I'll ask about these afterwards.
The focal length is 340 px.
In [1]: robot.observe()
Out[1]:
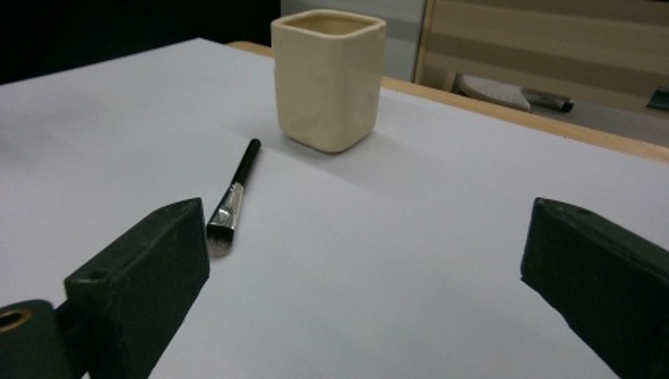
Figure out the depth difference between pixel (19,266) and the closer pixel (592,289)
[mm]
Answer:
How much farther pixel (19,266) is than pixel (592,289) from the camera: 139 millimeters.
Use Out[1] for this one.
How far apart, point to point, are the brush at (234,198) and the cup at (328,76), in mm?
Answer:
A straight line from the brush at (234,198) to the cup at (328,76) would be 119 millimeters long.
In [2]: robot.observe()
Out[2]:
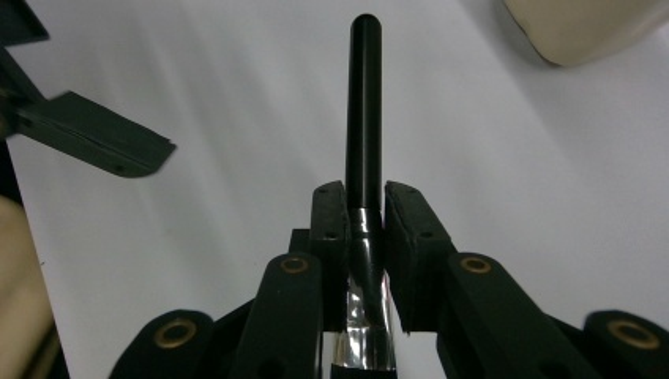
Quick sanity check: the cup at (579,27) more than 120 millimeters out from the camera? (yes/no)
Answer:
yes
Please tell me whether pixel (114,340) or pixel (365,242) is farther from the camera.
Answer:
Between pixel (114,340) and pixel (365,242), the greater distance from the camera belongs to pixel (114,340).
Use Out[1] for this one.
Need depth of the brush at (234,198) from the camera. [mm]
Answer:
The camera depth at the brush at (234,198) is 257 millimeters.
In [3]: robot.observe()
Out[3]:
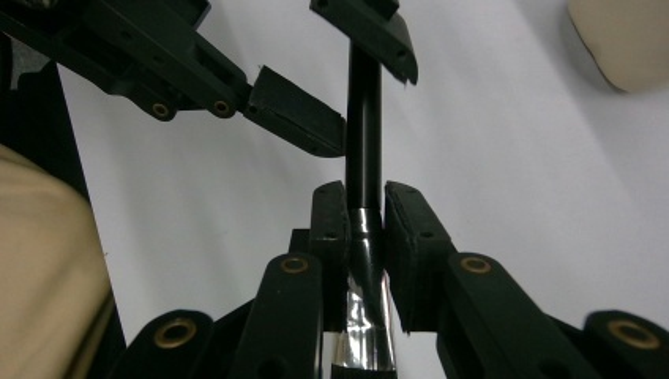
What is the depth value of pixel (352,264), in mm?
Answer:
The camera is separated from pixel (352,264) by 85 millimeters.
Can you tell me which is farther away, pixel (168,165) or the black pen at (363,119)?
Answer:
Looking at pixel (168,165) and the black pen at (363,119), the one further back is pixel (168,165).
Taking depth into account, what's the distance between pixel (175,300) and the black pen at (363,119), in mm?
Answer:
From pixel (175,300) to the black pen at (363,119) it is 162 millimeters.
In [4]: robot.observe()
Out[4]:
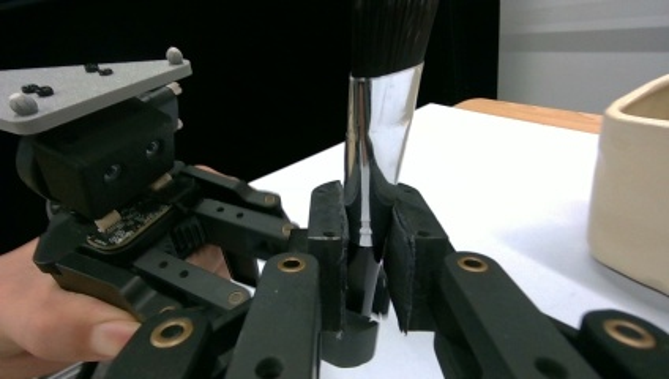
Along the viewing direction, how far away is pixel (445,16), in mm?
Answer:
Seen from the camera, pixel (445,16) lies at a depth of 1268 millimeters.
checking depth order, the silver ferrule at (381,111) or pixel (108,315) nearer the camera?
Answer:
Measured from the camera, the closer of the silver ferrule at (381,111) and pixel (108,315) is the silver ferrule at (381,111).
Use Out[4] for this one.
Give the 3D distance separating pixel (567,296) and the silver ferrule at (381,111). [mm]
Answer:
The silver ferrule at (381,111) lies at a distance from pixel (567,296) of about 217 millimeters.
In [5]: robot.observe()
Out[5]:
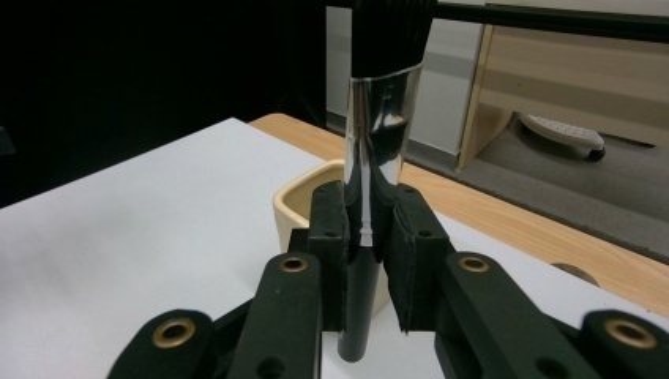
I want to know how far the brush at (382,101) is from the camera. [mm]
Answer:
Measured from the camera, the brush at (382,101) is 66 millimeters away.
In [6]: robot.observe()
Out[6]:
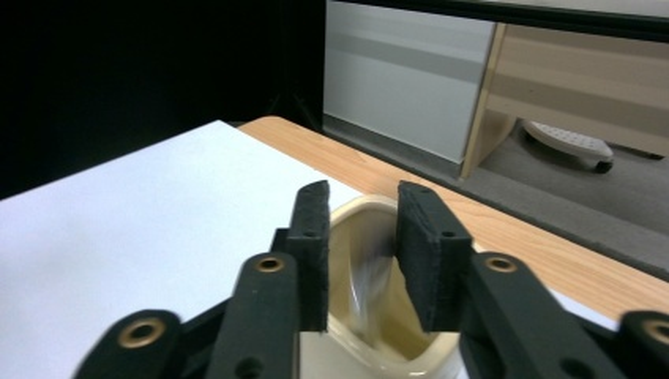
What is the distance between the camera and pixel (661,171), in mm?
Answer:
Pixel (661,171) is at a depth of 1514 millimeters.
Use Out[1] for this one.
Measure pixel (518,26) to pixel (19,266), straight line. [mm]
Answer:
From pixel (518,26) to pixel (19,266) it is 1437 millimeters.
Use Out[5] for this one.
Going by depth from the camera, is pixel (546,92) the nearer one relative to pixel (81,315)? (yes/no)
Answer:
no
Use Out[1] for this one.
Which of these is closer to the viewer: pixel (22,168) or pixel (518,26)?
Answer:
Of pixel (22,168) and pixel (518,26), the camera is closer to pixel (22,168).
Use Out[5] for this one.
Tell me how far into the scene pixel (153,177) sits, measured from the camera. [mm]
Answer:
The distance between the lens and pixel (153,177) is 468 millimeters.
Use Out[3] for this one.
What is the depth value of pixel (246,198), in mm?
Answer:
Pixel (246,198) sits 202 millimeters from the camera.
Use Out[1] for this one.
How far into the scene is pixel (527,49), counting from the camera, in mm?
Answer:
Pixel (527,49) appears at a camera distance of 1218 millimeters.
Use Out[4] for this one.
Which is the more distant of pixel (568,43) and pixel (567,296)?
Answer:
Comparing pixel (568,43) with pixel (567,296), the object at greater depth is pixel (568,43).
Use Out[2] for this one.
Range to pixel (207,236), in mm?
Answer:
Relative to the camera, pixel (207,236) sits at a depth of 189 millimeters.
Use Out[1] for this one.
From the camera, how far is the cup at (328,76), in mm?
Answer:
The depth of the cup at (328,76) is 269 millimeters.
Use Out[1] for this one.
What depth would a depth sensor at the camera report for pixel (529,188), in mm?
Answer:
The image puts pixel (529,188) at a depth of 290 millimeters.
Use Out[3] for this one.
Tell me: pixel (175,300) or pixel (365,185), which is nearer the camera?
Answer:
Depth-wise, of pixel (175,300) and pixel (365,185), the nearer is pixel (365,185).
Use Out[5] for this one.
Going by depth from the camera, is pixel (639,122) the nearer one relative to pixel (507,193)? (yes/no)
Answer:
yes
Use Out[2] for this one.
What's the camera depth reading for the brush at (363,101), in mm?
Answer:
The brush at (363,101) appears at a camera distance of 94 millimeters.
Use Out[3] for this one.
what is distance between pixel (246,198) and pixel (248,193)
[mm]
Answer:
The actual distance between pixel (246,198) and pixel (248,193) is close to 3 millimeters.
